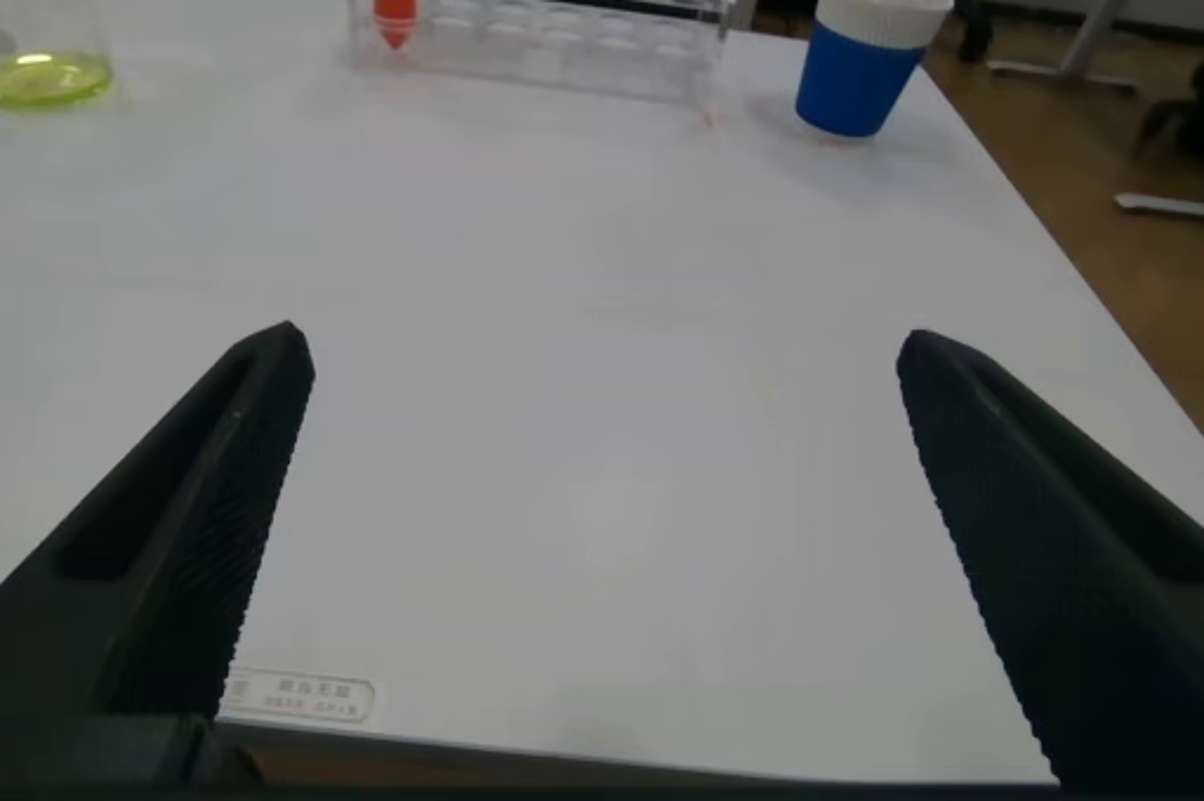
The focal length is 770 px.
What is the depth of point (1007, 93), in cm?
258.5
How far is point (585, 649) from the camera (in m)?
0.237
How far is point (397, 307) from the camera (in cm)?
34.0
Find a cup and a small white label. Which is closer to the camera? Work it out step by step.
Cup: pixel (875, 24), depth ≈ 44.5 cm
Small white label: pixel (274, 693), depth ≈ 21.6 cm
Depths: 21.6 < 44.5
Answer: small white label
